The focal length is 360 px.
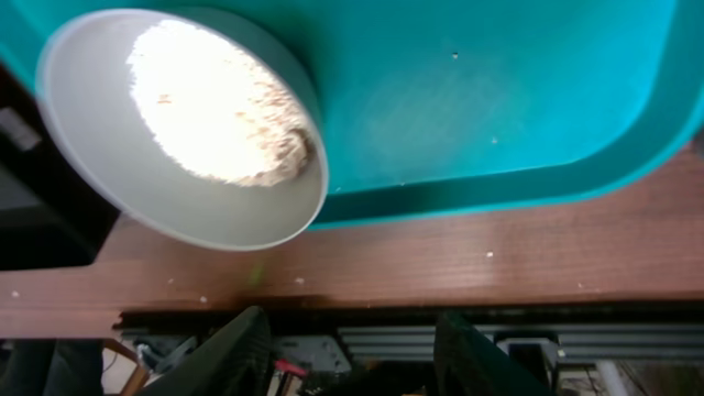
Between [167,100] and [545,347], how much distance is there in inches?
11.83

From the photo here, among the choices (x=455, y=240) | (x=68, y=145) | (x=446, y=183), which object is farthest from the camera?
(x=455, y=240)

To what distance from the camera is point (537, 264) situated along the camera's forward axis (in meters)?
0.241

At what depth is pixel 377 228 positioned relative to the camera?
0.239 metres

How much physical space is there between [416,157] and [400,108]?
3.1 centimetres

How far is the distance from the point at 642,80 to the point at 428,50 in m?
0.092

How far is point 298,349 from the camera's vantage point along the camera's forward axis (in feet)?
1.054

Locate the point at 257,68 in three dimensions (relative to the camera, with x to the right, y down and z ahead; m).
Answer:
(-0.043, -0.058, 0.158)

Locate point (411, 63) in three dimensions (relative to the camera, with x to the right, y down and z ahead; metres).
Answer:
(0.026, -0.061, 0.159)

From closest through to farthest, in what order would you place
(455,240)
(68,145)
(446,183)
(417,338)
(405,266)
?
(68,145) < (446,183) < (455,240) < (405,266) < (417,338)

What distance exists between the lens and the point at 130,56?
6.50 inches

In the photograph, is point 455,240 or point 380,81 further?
point 455,240

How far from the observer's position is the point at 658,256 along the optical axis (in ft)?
0.725

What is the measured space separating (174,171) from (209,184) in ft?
0.065

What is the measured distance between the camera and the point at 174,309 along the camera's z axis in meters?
0.360

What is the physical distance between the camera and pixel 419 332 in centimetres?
29.3

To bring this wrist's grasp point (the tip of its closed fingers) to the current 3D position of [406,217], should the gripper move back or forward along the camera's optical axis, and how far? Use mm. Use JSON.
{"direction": "forward", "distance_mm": 108}

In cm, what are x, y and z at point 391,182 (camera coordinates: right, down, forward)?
(2.1, -1.0, 20.8)

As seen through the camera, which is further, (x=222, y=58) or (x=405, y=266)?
(x=405, y=266)

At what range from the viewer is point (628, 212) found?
0.201 metres

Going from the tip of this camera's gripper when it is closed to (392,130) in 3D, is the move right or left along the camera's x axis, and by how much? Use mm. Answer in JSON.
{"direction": "right", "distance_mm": 20}

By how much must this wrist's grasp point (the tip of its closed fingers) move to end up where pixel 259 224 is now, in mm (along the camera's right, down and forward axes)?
(-50, -20, 97)

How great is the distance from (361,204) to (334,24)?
0.099 m

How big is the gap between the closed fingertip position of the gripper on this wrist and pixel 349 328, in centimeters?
22.1

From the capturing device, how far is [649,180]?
7.31 inches

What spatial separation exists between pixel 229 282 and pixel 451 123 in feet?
0.766

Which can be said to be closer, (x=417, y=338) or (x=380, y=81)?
(x=380, y=81)
